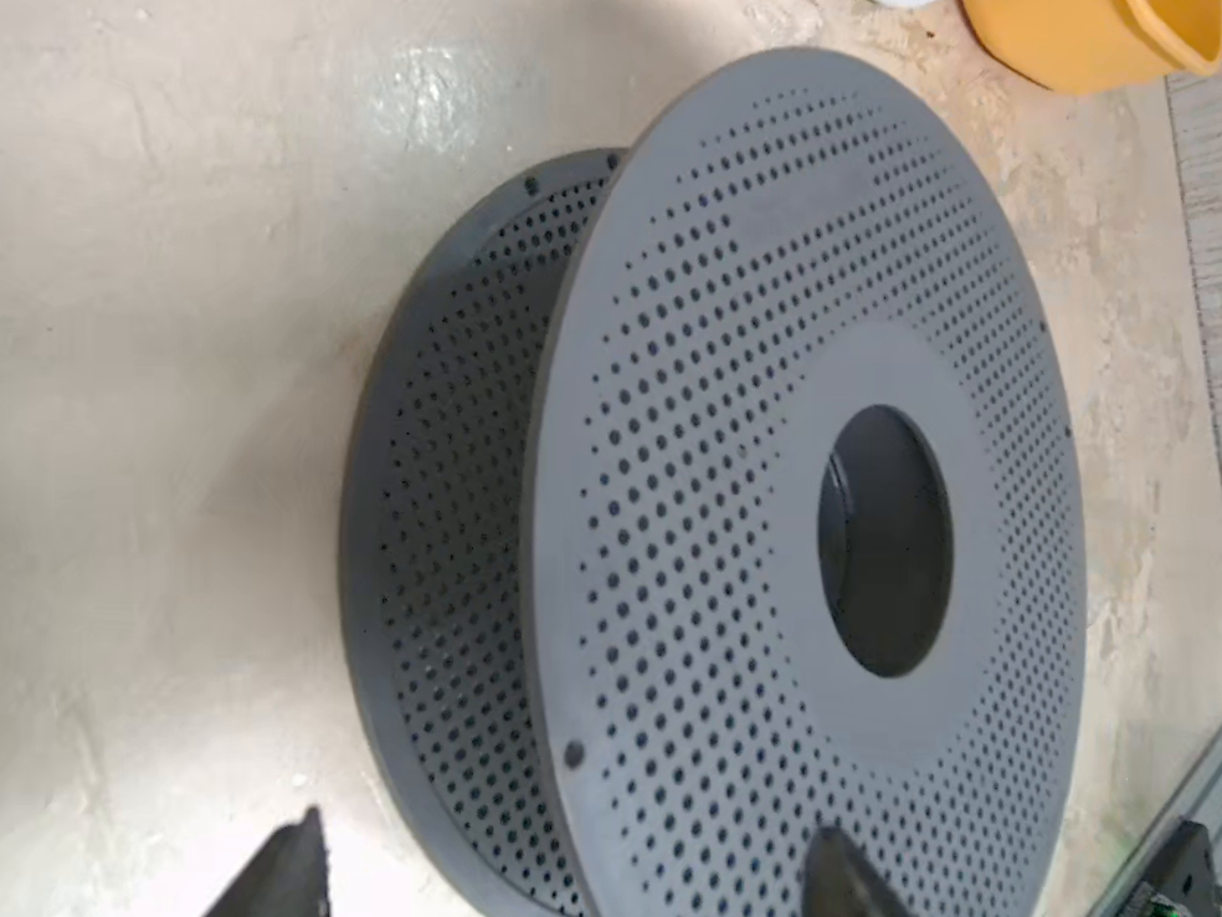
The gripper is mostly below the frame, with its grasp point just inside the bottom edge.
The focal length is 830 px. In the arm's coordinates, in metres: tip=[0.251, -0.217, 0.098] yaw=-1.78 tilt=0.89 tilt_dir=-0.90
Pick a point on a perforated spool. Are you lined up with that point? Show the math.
Perforated spool: at (707, 455)
Where the gripper would land if it went straight down: (278, 754)
Offset right in the image ≈ 0.047 m
Offset up in the image ≈ 0.050 m
Image right, in the arm's axes = (cos(yaw), sin(yaw)) = (cos(-1.78), sin(-1.78)) = (-0.208, -0.978)
Image up, in the arm's axes = (-sin(yaw), cos(yaw)) = (0.978, -0.208)
Move = offset right × image right + offset up × image up = 0.047 × (-0.208, -0.978) + 0.050 × (0.978, -0.208) = (0.039, -0.056) m
Goal = tip + move = (0.251, -0.217) + (0.039, -0.056) = (0.290, -0.273) m
Length of the move = √(0.039² + (-0.056)²) = 0.068 m
Lined up (within 0.02 m)? 0.068 ≥ 0.02, so no
